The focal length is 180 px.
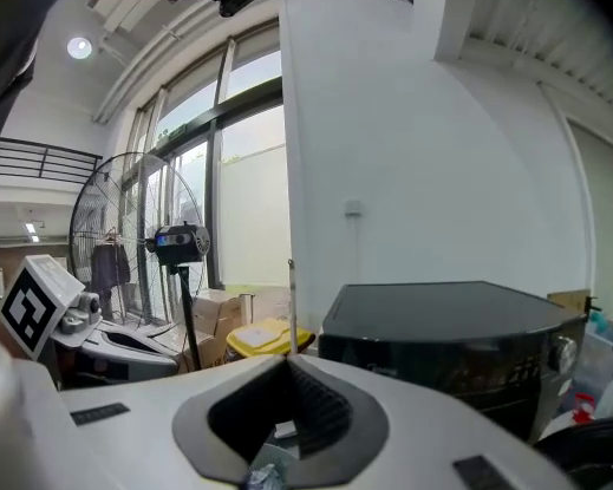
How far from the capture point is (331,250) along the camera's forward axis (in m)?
1.02

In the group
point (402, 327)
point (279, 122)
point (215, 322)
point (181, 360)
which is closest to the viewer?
point (402, 327)

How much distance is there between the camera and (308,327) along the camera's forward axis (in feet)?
3.37

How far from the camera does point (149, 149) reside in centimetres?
216.3

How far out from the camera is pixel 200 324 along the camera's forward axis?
41.77 inches

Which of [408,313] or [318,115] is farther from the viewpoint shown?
[318,115]

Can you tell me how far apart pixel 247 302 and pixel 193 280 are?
3.094 ft

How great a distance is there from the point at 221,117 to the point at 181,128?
73.2 cm

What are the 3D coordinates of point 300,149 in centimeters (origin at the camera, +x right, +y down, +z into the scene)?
(-2.8, -61.5, 108.8)

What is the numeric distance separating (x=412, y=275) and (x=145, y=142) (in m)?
4.00

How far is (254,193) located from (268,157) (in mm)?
351

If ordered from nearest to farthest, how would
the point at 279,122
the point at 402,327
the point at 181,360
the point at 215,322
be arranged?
the point at 402,327
the point at 181,360
the point at 215,322
the point at 279,122

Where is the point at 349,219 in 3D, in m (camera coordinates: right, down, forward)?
(0.240, -0.147, 1.001)

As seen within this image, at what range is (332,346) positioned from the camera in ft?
0.85

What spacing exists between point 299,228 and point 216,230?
3.423 ft

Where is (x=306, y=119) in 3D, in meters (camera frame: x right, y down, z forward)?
(0.016, -0.839, 1.083)

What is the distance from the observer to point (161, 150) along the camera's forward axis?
6.371ft

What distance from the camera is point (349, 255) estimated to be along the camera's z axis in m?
0.99

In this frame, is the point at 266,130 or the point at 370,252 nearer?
the point at 370,252

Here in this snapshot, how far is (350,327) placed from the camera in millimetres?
293

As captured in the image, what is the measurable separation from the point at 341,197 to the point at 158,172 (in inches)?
104.35

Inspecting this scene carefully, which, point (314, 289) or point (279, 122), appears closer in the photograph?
point (314, 289)

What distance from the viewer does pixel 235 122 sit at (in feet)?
5.55
